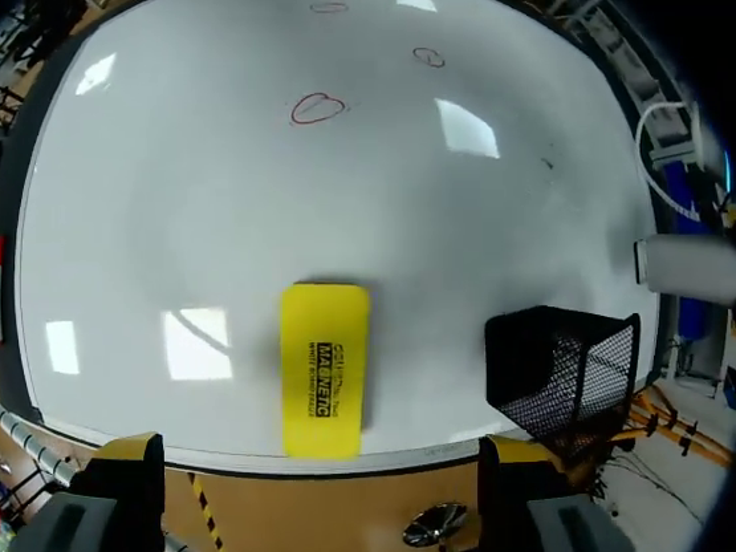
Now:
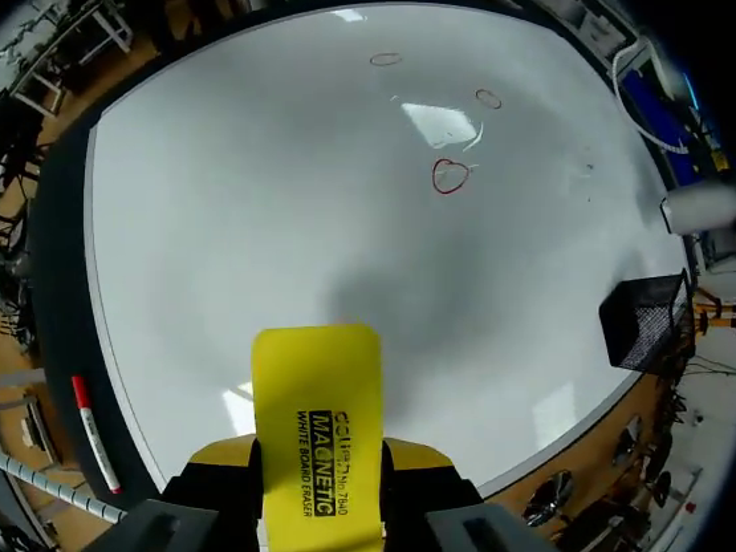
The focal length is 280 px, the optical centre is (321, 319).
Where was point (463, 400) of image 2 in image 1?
[235, 340]
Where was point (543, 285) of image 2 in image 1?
[391, 251]
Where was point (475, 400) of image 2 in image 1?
[249, 346]
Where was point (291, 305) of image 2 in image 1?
[123, 200]
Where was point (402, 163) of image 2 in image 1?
[270, 91]
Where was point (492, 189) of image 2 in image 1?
[365, 129]
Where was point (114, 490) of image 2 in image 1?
out of view
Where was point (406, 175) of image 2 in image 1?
[267, 102]
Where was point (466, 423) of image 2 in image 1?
[234, 369]
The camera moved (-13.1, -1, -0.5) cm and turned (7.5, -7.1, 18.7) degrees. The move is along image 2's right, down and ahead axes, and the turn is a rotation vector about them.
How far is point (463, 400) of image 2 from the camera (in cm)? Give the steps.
Same point in image 1: (235, 340)
Lens distortion: too large to triangulate
Estimated depth ≈ 18.5 cm
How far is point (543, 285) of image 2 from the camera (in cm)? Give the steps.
Same point in image 1: (391, 251)
Lens distortion: too large to triangulate
Estimated depth ≈ 17.8 cm
